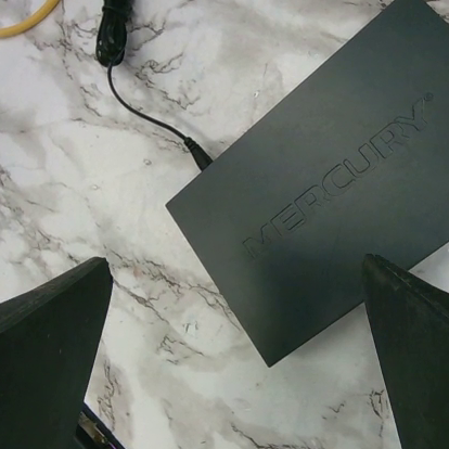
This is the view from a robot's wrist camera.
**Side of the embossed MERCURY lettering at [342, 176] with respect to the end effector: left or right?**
Right

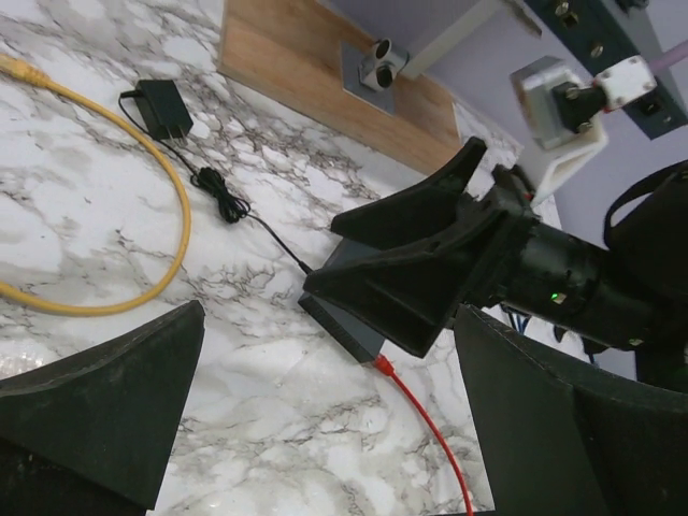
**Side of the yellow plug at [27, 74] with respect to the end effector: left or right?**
Left

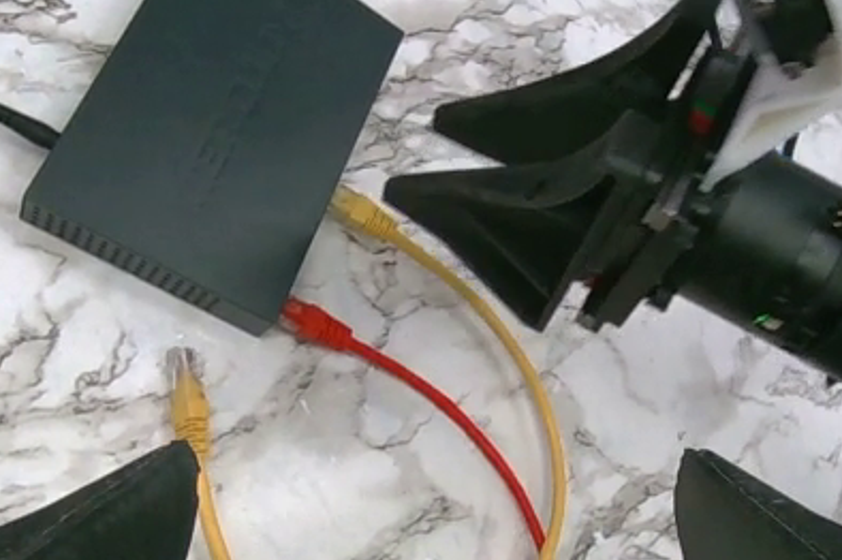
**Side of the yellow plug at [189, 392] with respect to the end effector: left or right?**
Left

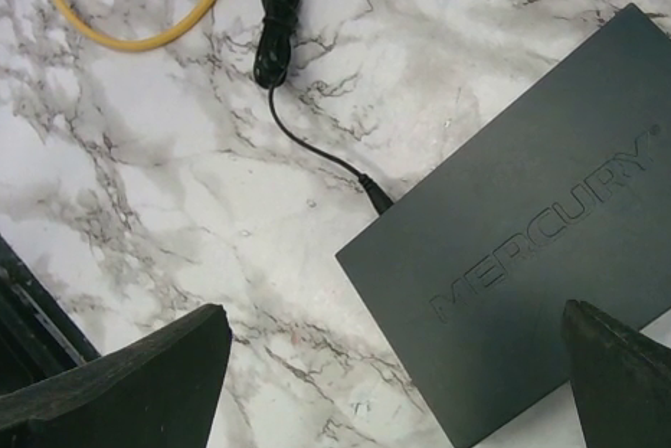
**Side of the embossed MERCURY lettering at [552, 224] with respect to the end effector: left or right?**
Right

